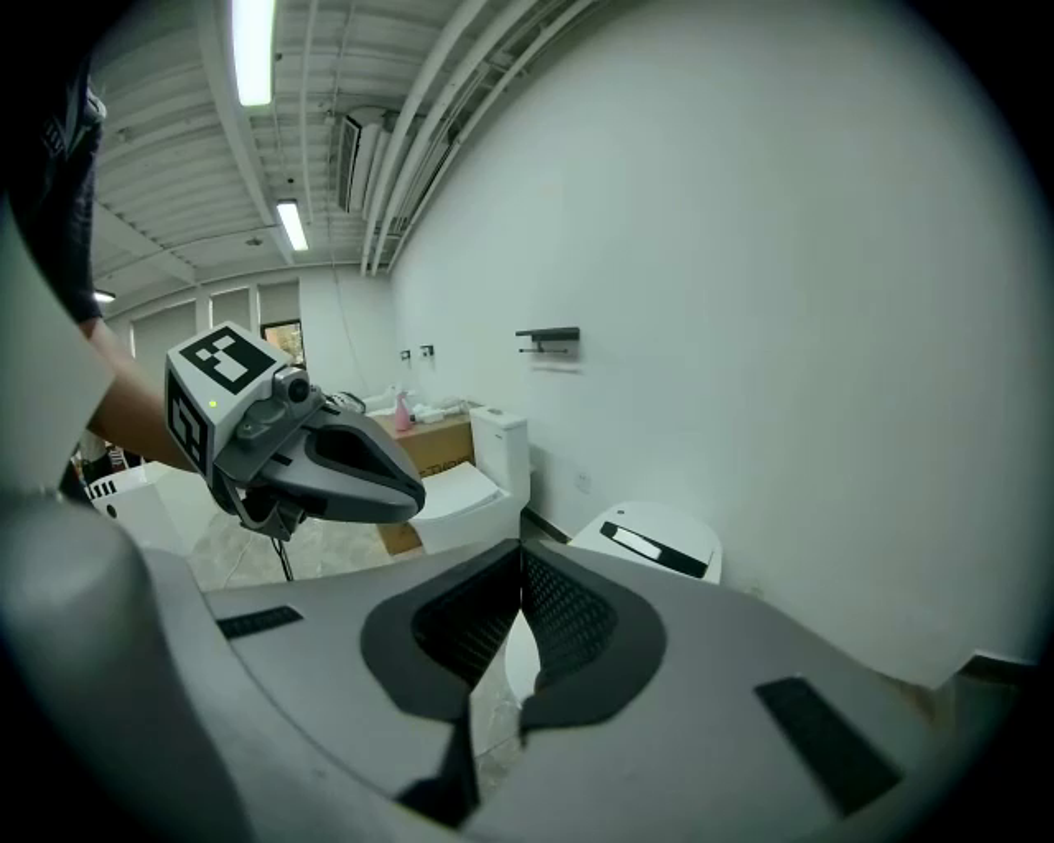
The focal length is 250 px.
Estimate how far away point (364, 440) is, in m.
0.171
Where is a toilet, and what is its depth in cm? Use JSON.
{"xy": [478, 501], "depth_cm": 103.0}
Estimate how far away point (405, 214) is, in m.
2.213
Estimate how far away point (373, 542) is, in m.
1.302
